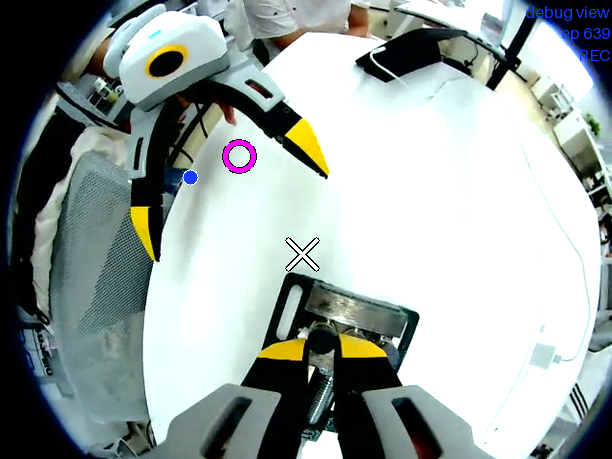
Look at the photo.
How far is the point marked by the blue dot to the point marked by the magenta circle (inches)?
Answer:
3.0 inches
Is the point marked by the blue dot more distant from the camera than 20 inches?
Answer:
no
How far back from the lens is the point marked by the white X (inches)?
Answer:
7.7 inches
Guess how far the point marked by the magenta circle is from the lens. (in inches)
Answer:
8.7 inches
